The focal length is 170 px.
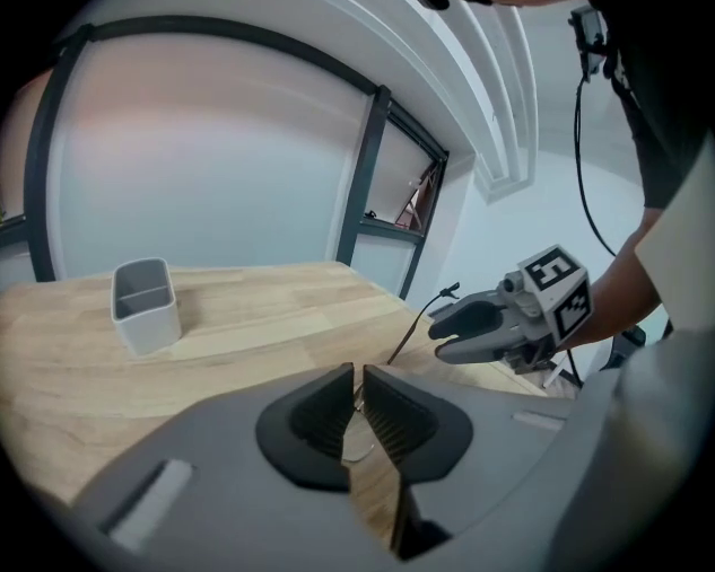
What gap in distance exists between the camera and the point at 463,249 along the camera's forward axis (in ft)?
5.765

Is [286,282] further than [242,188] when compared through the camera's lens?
No

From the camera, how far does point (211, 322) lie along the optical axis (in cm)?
22.9

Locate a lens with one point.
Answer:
(359, 445)

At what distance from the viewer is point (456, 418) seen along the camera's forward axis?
0.146 feet

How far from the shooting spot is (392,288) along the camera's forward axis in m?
1.771

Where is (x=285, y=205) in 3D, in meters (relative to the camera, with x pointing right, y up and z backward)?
(-0.378, 0.419, -0.800)

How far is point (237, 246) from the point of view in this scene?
2.420ft

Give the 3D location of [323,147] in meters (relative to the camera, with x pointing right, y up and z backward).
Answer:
(-0.183, 0.755, -0.759)

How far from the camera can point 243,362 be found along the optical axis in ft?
0.616

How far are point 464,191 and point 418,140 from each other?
0.599 metres

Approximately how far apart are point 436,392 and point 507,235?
2673 mm

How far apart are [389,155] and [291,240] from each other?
3.344 ft

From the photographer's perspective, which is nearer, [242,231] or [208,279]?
[208,279]

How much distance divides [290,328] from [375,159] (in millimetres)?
1073

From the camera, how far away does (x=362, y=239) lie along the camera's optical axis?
1.202 m

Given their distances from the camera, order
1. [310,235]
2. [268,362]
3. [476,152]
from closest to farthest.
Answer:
[268,362] < [310,235] < [476,152]

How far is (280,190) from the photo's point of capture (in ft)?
2.450
